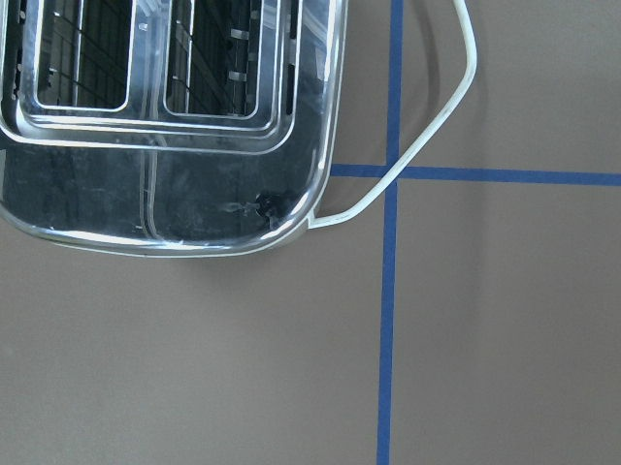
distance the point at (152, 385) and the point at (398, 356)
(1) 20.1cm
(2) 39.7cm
(1)
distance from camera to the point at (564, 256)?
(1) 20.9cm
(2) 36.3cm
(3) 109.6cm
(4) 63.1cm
(2)
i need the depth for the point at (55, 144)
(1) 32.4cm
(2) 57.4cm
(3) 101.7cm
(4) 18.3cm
(4)
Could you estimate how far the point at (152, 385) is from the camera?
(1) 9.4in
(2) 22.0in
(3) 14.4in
(3)
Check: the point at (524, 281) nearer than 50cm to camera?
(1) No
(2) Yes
(2)
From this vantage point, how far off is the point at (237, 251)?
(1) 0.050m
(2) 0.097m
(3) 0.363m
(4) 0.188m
(4)
